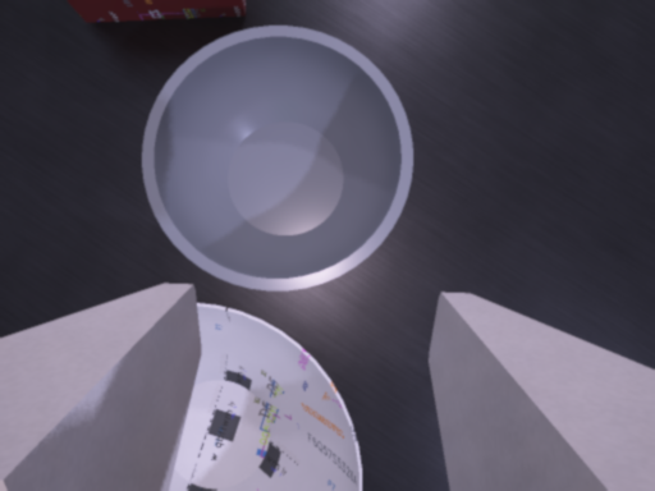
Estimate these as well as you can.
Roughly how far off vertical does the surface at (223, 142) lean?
52 deg
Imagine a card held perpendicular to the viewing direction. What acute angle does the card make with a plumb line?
85 deg
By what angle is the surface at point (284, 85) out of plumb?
38 deg
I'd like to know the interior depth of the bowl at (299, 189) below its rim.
4cm
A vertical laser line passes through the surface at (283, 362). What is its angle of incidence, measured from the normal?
57 deg
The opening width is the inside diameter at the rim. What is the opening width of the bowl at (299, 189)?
10cm
